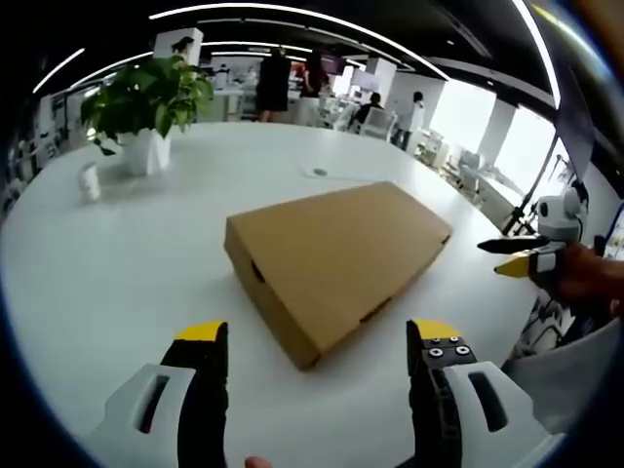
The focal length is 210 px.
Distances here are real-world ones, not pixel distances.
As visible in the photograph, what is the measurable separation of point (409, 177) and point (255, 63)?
635.2 centimetres

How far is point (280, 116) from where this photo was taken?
2.494m

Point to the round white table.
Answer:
[117, 263]

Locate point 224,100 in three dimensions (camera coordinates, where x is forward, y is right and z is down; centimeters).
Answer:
(242.4, -143.3, -201.6)

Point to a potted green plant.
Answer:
(146,107)

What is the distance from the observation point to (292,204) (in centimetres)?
23.4

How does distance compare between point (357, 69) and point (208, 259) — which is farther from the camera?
point (357, 69)

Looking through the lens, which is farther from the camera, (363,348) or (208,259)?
(208,259)

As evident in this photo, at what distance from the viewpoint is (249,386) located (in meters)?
0.152

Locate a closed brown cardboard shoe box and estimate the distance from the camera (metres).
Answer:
(336, 258), 0.186 metres

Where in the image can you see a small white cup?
[90,181]

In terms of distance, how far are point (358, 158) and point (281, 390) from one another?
729mm

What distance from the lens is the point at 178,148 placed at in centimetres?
51.3

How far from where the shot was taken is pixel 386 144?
1084mm

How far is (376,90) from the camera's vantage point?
322.7 centimetres

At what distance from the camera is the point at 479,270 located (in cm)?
37.1

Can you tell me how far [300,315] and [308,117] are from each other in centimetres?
297.9

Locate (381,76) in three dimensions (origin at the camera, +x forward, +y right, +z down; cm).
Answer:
(457.7, 183.5, -461.8)

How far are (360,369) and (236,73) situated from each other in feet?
22.645

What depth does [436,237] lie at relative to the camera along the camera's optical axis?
254 millimetres

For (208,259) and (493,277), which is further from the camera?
(493,277)
